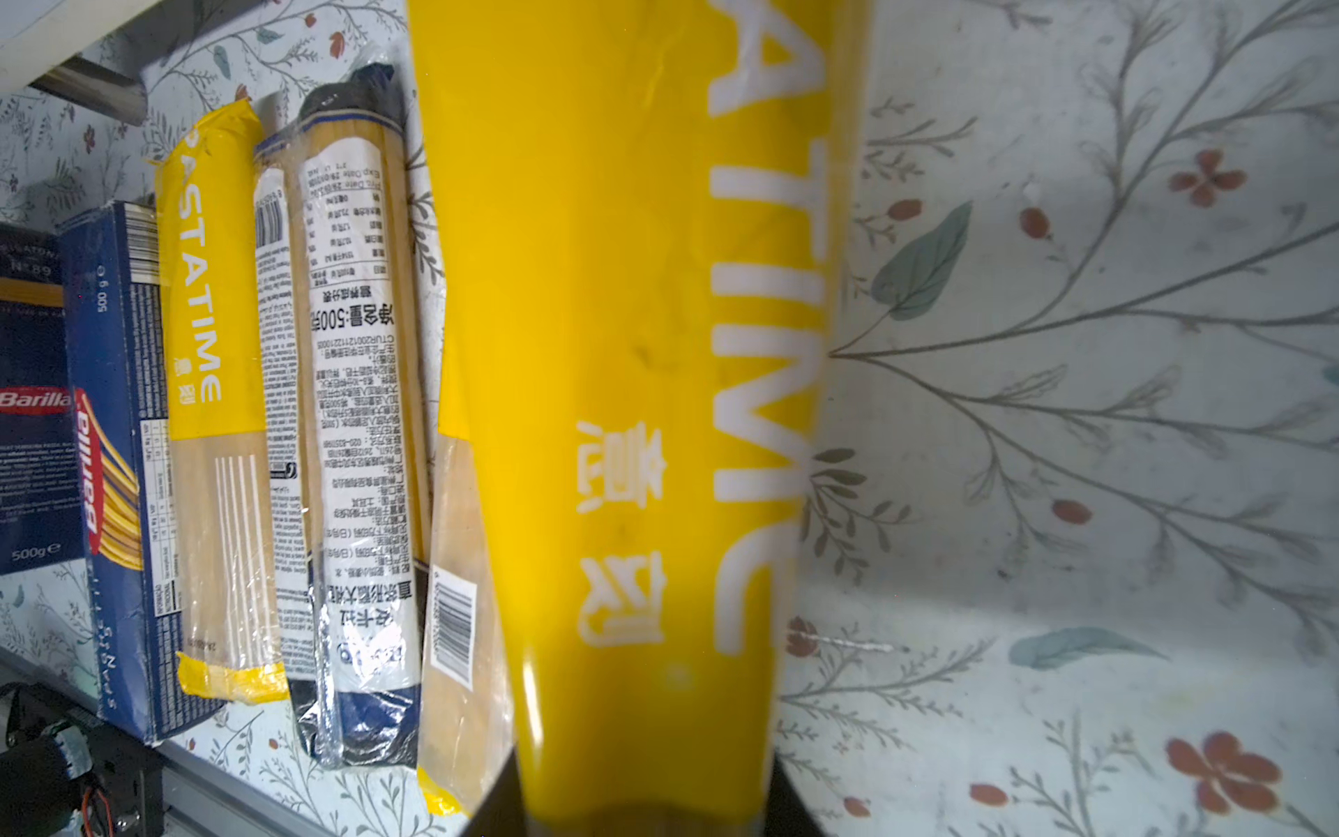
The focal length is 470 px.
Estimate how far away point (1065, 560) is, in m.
0.122
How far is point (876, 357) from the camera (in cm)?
13.8
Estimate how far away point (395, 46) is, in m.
0.207
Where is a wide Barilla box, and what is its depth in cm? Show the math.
Position in the image: (109, 239)
Opposite edges: (91, 210), (164, 737)
Apparent span = √((164 − 91)² + (737 − 210)²) = 532 px
Physical span ≈ 26.8 cm
Depth = focal length × physical span / apparent span = 470 × 26.8 / 532 = 23.7 cm
